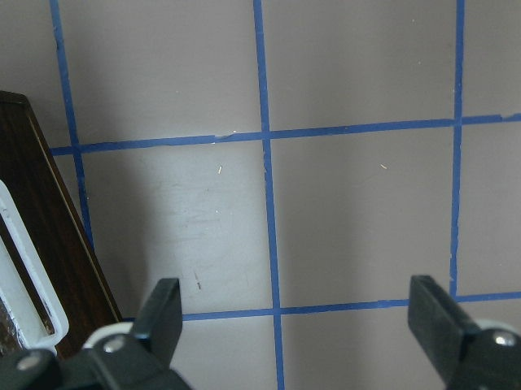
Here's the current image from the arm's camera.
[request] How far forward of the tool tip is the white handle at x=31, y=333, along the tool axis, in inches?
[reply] Approx. 5.8 inches.
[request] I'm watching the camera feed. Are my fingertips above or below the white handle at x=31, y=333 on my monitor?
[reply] Above.
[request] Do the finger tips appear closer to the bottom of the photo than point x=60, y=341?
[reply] No.
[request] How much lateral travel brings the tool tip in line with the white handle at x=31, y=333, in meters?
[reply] Left 0.222 meters.
